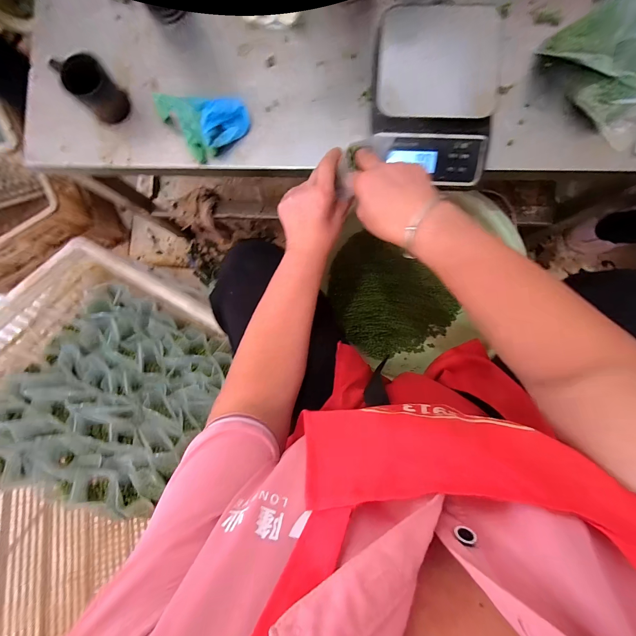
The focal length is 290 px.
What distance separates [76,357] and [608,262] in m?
1.304

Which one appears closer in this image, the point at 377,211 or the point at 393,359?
the point at 377,211

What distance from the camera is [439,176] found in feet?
1.286

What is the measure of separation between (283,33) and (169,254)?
66.5 cm

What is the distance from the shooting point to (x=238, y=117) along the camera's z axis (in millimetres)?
420

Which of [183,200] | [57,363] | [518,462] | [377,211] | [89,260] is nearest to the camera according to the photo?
[518,462]

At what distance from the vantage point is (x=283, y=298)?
33.2 centimetres

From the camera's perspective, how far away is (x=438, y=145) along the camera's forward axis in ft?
1.241

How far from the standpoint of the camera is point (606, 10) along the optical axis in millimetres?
315

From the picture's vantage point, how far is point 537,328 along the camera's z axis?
0.249m

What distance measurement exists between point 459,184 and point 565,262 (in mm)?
675

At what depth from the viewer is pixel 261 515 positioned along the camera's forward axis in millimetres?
189

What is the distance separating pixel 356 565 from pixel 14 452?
593mm

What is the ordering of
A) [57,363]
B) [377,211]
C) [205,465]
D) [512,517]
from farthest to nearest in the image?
[57,363], [377,211], [205,465], [512,517]

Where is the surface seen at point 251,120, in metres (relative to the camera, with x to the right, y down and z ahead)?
(-0.099, -0.293, 0.430)

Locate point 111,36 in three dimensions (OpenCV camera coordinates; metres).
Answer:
(-0.318, -0.433, 0.446)

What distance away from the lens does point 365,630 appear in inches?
5.22

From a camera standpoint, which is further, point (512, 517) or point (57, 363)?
point (57, 363)

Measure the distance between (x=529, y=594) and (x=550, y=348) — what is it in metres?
0.178

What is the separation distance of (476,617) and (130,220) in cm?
110.1

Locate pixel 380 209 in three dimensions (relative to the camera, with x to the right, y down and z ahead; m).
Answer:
(0.063, -0.110, 0.296)

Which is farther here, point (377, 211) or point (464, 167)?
point (464, 167)

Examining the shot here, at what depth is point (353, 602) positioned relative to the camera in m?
0.137
